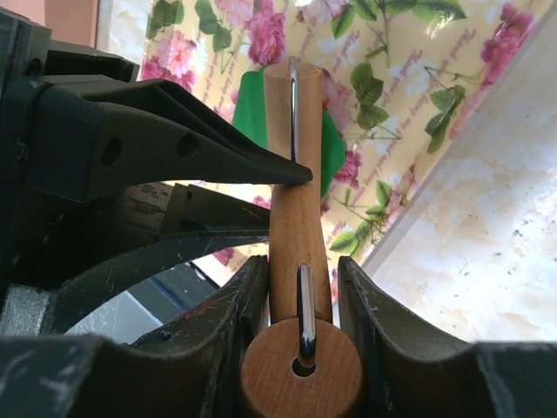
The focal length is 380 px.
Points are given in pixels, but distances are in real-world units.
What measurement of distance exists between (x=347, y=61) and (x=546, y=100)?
0.104m

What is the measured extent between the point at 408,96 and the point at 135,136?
0.156 meters

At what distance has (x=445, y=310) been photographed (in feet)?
0.794

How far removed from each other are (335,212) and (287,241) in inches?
4.76

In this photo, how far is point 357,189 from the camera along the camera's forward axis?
0.242 meters

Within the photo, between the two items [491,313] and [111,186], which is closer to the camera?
[111,186]

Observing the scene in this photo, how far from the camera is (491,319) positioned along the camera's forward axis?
0.740 feet

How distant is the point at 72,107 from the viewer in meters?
0.078

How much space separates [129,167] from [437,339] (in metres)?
0.082

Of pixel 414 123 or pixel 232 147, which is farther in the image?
pixel 414 123

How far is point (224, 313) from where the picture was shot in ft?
0.284

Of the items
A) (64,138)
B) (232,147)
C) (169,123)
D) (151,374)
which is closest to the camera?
(151,374)

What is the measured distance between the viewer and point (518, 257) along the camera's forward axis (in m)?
0.202

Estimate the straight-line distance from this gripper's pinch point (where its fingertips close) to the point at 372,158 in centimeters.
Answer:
10.6

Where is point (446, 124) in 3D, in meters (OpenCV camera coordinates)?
(0.091, -0.046, 0.195)

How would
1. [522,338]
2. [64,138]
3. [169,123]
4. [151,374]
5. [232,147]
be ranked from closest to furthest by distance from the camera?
[151,374]
[64,138]
[169,123]
[232,147]
[522,338]

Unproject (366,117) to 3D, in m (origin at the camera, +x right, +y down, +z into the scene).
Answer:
(0.052, -0.053, 0.218)

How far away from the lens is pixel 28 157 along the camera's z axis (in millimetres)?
81

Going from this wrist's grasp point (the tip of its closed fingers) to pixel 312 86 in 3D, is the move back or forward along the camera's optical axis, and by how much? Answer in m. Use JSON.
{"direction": "forward", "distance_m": 0.037}

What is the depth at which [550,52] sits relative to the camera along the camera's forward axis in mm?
159

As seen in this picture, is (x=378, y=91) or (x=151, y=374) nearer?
(x=151, y=374)

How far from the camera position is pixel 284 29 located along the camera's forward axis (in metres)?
0.225

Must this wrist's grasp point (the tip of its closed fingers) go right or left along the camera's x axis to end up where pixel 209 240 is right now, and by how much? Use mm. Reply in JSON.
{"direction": "left", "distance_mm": 38}

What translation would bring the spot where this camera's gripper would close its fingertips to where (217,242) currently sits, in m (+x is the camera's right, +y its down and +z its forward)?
(-0.035, -0.008, 0.010)

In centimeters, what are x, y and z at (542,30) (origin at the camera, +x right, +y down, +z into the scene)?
(11.9, -8.0, 15.8)

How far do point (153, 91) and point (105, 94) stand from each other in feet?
0.153

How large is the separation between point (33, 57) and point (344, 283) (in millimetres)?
99
